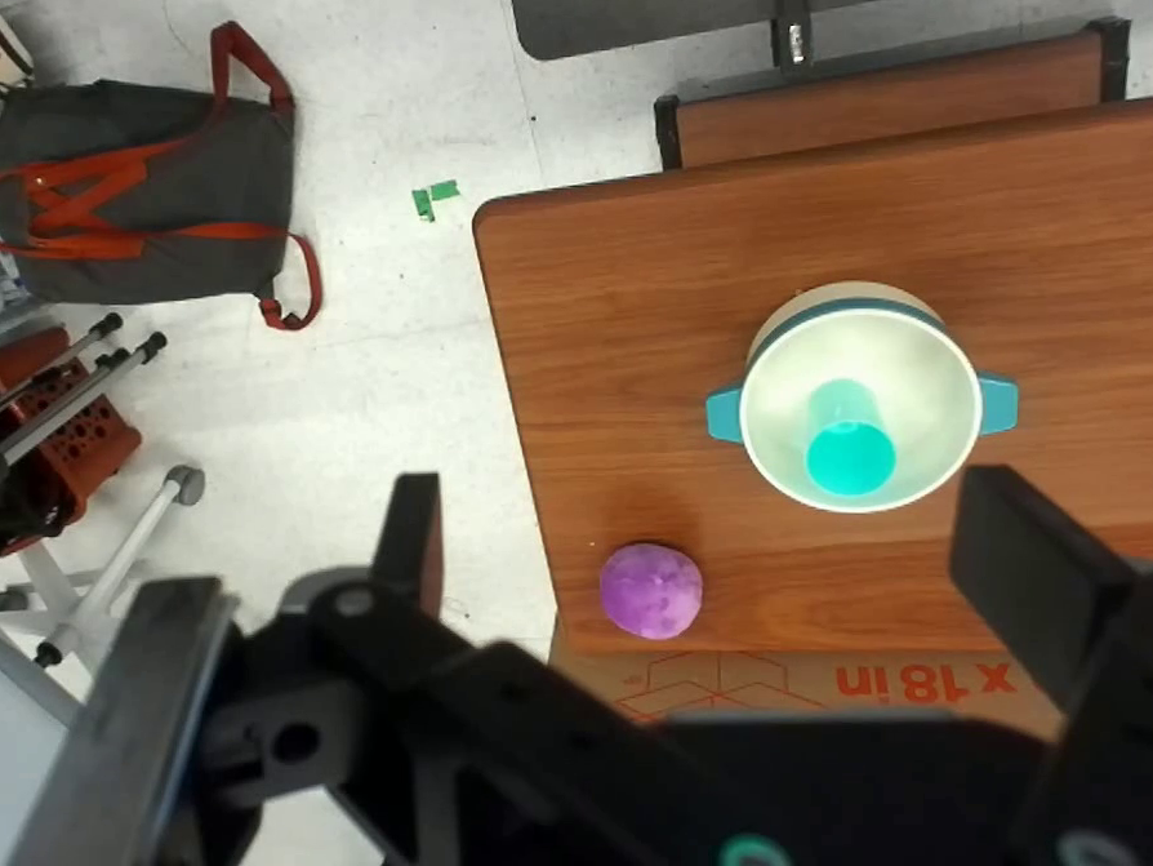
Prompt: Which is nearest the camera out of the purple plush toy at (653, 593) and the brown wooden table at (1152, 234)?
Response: The brown wooden table.

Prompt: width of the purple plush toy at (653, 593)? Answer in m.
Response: 0.068 metres.

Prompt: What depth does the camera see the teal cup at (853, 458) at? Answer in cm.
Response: 52.4 centimetres.

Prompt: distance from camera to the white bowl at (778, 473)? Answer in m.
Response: 0.551 metres.

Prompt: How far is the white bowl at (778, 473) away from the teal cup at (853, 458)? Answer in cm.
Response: 4.5 centimetres.

